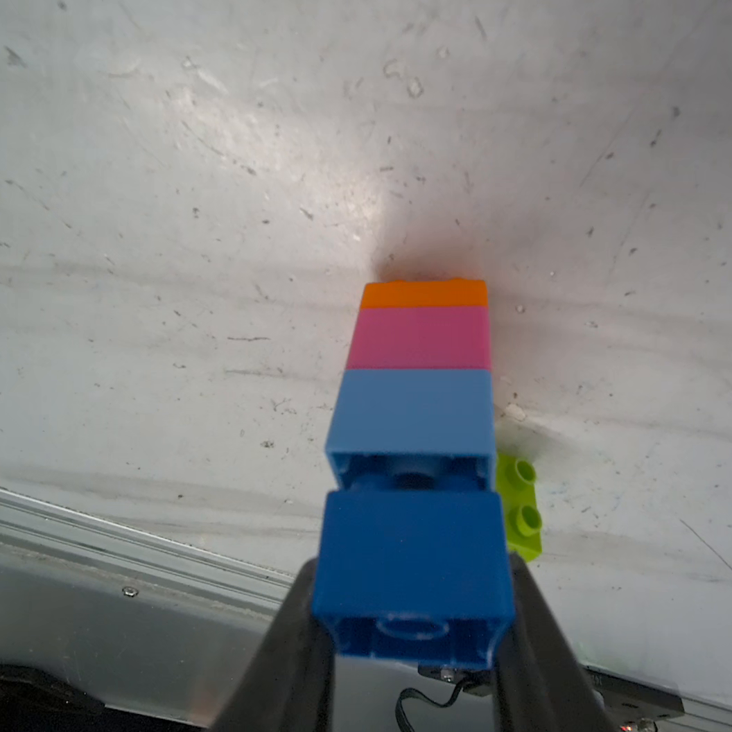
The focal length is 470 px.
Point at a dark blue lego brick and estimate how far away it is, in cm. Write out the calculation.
Position in the image: (412, 590)
Opposite edges: (315, 578), (510, 580)
Span in pixels = sqrt((510 - 315)^2 + (580 - 578)^2) = 195 px
Actual span ≈ 3.1 cm
Distance = focal length * actual span / span in pixels = 470 * 3.1 / 195 = 7.5 cm
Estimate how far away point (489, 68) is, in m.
0.09
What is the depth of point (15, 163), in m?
0.11
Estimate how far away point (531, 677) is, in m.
0.07
